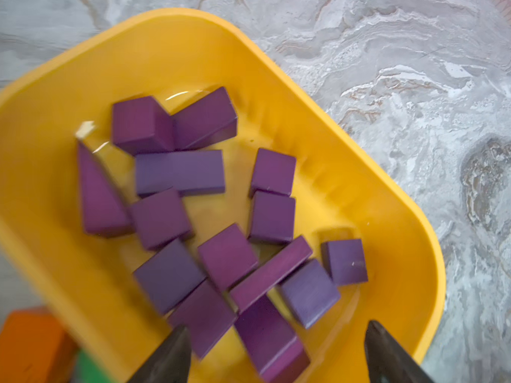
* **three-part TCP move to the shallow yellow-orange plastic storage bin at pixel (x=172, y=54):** 75 millimeters left / 86 millimeters up / 139 millimeters forward.
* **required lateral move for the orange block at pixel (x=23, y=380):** Left.
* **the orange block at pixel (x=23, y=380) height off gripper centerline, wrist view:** 49 millimeters down.
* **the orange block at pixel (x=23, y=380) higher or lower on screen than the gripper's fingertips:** Lower.
